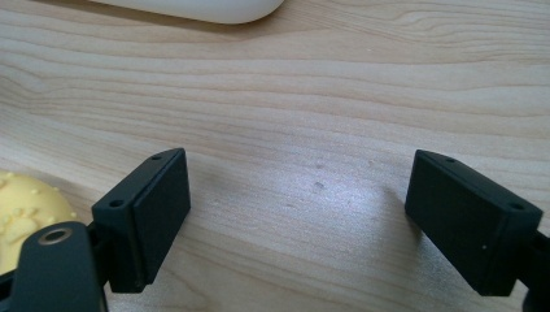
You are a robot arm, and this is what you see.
The range from the camera to point (248, 242) is 0.095 m.
For point (358, 24) versus point (335, 111), closer to the camera is point (335, 111).
From where the picture was taken, point (446, 65) is about 0.133 m away.
The camera sees point (100, 172) at a depth of 0.107 m.
The photo places point (199, 142) at a depth of 0.113 m.
Seen from the camera, point (82, 169) lies at a depth of 0.108 m.
